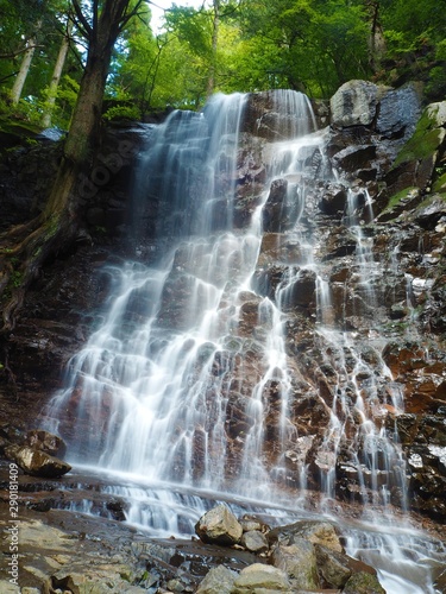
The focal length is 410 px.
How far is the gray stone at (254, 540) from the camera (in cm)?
477.0
